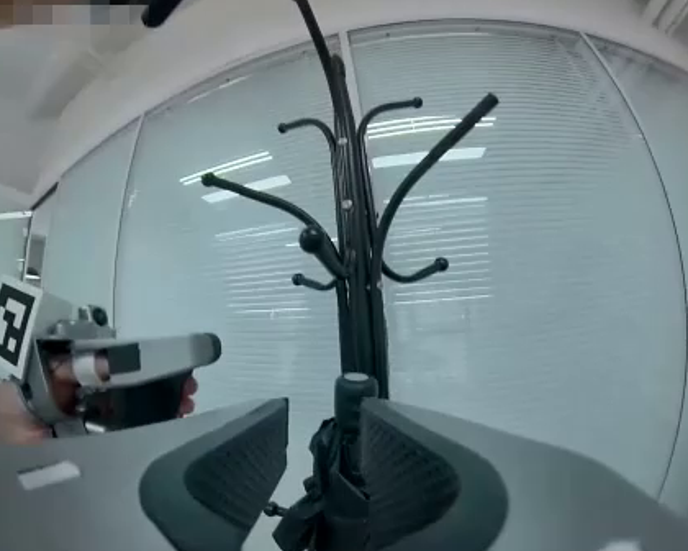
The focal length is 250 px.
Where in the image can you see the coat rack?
(356, 277)

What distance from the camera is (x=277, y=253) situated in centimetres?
75.9

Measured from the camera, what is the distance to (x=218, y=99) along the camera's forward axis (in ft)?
3.097

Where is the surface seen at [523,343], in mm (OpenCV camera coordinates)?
(482, 178, 572)

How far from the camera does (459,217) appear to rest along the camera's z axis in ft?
2.154

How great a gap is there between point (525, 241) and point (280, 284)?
721 mm

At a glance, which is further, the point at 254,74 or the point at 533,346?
the point at 254,74

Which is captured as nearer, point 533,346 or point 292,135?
point 533,346

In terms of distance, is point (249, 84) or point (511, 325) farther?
point (249, 84)

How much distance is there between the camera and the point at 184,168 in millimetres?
916

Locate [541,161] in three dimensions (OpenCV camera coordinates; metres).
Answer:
(0.614, -0.356, 0.623)

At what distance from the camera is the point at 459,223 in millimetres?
655

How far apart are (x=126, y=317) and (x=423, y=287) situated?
4.016 feet

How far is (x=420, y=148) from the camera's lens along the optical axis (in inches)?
27.98

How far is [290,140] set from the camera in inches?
32.51

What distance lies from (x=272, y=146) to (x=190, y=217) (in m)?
0.418

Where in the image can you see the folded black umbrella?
(334,507)

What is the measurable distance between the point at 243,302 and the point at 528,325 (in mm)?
842

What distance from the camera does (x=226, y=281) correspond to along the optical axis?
78.0 centimetres
